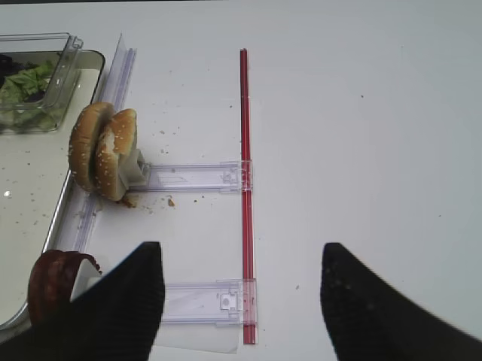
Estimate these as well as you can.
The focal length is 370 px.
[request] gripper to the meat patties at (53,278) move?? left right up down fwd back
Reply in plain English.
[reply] Seen from the gripper's frame, the fingertips reach the meat patties at (53,278) by moving 14.0 cm left, 10.4 cm down and 12.9 cm forward.
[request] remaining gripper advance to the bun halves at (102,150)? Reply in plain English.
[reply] Moving straight along its axis, the tool tip reaches the level of the bun halves at (102,150) after 21.5 cm.
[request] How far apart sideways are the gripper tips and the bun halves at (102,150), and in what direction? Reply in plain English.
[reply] The left-right offset of the bun halves at (102,150) with respect to the end effector is 12.4 cm left.
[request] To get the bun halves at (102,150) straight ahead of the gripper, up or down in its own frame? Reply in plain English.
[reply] In gripper coordinates, the vertical direction toward the bun halves at (102,150) is down.
